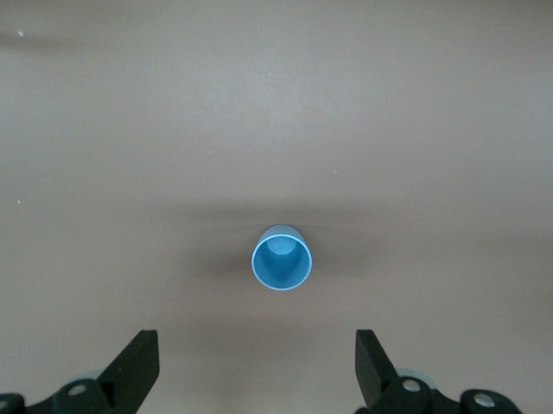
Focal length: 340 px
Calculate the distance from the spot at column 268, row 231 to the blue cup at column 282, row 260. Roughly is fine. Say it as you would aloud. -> Two inches
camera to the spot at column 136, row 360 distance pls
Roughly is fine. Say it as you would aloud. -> Five inches
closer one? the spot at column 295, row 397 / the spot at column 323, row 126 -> The spot at column 323, row 126
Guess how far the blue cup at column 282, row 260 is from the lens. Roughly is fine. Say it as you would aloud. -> Twenty-one inches
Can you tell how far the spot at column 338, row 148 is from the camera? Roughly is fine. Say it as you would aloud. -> Twenty inches
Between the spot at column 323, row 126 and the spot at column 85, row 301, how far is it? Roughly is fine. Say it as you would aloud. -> Nineteen inches
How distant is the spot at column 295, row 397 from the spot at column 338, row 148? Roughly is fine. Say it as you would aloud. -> Eighteen inches
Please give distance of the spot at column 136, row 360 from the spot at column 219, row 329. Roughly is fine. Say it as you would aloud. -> Nineteen inches
